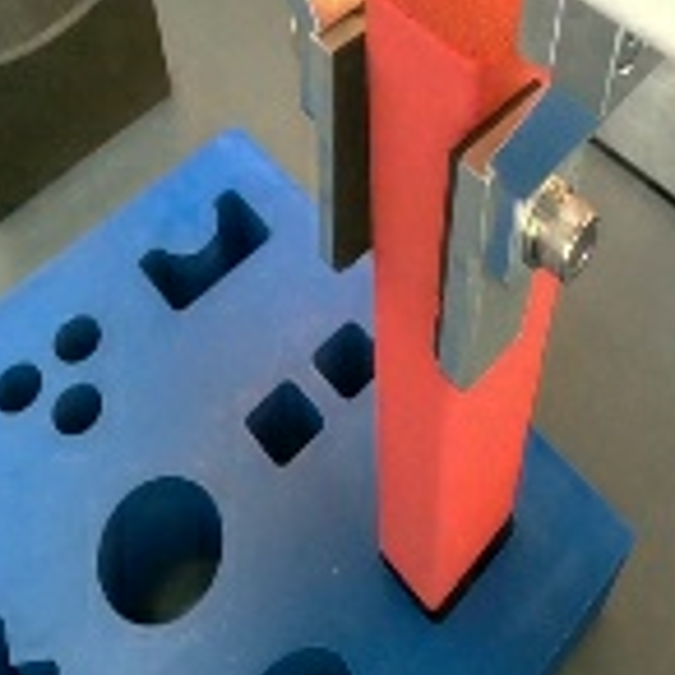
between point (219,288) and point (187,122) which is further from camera Point (187,122).
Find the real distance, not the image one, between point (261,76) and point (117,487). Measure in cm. Approximately 25.2 cm.
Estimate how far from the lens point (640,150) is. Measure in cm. Approximately 39.3 cm.
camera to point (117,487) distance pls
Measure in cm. Approximately 25.9 cm.
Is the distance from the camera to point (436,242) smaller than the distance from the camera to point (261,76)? Yes.
